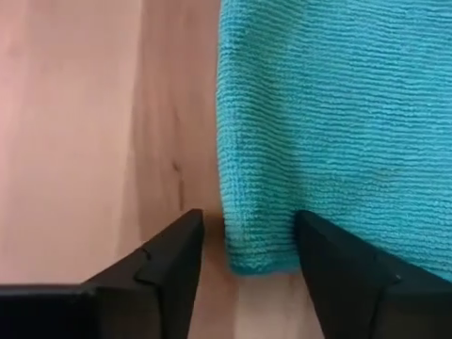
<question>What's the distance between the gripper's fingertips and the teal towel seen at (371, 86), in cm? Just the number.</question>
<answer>6.7</answer>
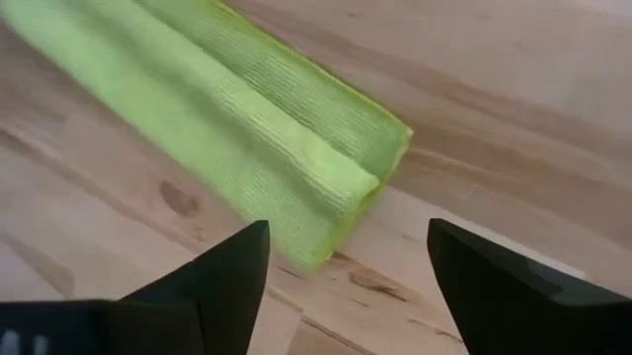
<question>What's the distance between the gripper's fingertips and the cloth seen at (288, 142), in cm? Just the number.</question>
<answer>6.4</answer>
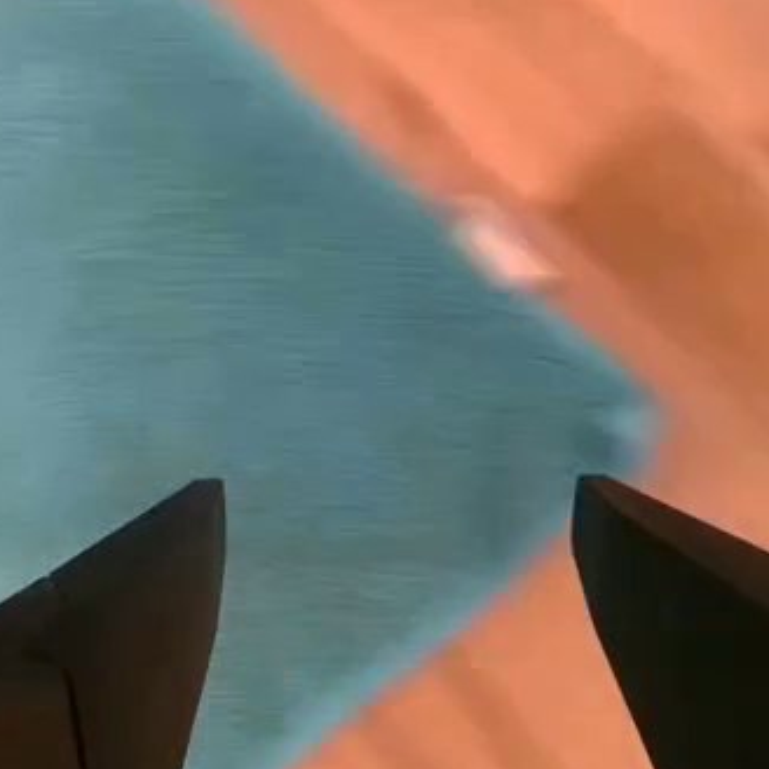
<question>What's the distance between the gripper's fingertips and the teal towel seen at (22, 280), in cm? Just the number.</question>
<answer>15.6</answer>
